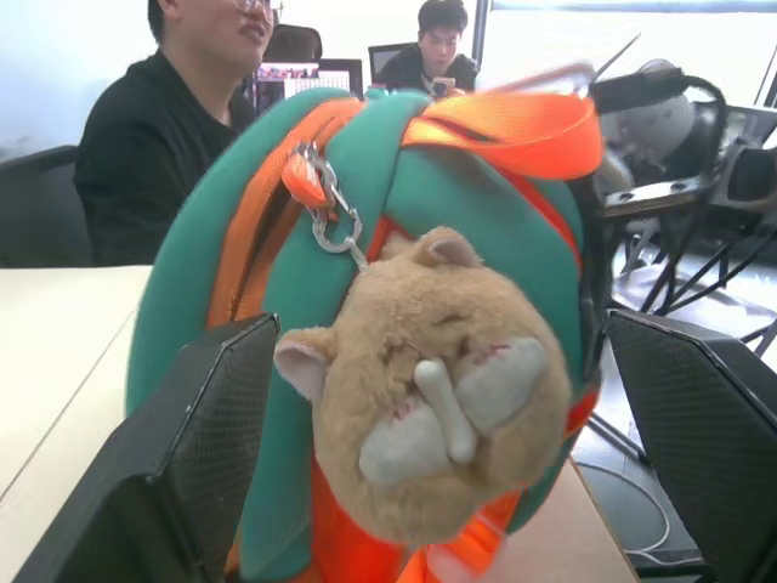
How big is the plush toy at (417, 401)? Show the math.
True span ≈ 6.5 cm
Edges: (328, 482), (528, 301)
Span in pixels = √((528 − 328)² + (482 − 301)²) = 270 px
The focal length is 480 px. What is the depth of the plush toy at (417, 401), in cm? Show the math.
Distance = focal length × true span ÷ span in pixels = 480 × 6.5 ÷ 270 = 11.6 cm
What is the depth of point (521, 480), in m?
0.112
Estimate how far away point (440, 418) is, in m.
0.108
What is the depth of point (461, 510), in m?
0.110
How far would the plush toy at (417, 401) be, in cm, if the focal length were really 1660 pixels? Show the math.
Distance = focal length × true span ÷ span in pixels = 1660 × 6.5 ÷ 270 = 40.0 cm
